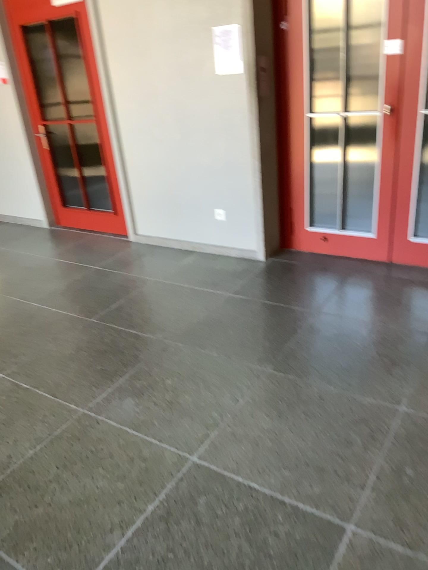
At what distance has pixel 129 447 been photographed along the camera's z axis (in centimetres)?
209

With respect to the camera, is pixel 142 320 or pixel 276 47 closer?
pixel 142 320

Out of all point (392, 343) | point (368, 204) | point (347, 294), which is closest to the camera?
point (392, 343)

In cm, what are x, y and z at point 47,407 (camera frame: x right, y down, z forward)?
(-84, 65, 240)

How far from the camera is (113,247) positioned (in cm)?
450

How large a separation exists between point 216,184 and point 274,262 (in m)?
0.79

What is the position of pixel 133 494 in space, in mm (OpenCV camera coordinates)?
(-310, 844, 1854)

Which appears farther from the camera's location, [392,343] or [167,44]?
[167,44]

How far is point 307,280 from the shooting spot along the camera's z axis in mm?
3455

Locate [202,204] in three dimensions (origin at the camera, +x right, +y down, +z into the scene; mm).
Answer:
(-86, -628, 4023)

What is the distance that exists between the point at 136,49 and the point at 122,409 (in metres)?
2.87

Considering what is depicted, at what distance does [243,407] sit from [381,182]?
199cm

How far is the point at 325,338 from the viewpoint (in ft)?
9.00

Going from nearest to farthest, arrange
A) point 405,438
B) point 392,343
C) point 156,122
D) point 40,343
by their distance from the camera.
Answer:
1. point 405,438
2. point 392,343
3. point 40,343
4. point 156,122

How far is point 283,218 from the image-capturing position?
3.91 m

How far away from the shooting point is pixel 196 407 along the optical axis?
2301 mm

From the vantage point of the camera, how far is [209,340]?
2.85 meters

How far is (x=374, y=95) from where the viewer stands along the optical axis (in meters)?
3.17

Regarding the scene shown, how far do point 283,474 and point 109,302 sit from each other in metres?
1.96

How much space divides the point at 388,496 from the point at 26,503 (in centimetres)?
138

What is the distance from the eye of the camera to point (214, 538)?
1.65m

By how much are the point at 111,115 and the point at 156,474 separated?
10.6 feet

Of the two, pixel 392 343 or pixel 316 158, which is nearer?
pixel 392 343
